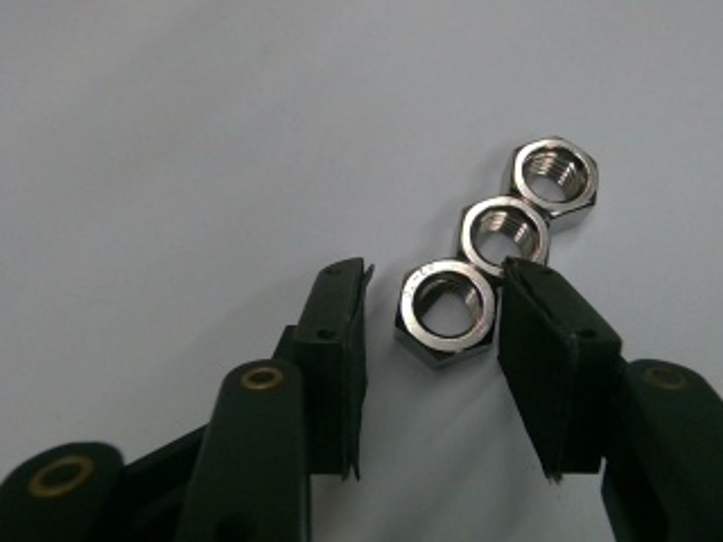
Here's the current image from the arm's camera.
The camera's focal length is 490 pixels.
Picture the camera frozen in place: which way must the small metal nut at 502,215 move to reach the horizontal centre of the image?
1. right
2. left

2. left

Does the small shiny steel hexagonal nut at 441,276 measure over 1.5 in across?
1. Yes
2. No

2. No

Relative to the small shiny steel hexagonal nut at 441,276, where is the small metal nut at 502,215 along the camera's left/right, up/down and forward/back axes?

0.6 in right, 0.6 in up and 0.5 in forward

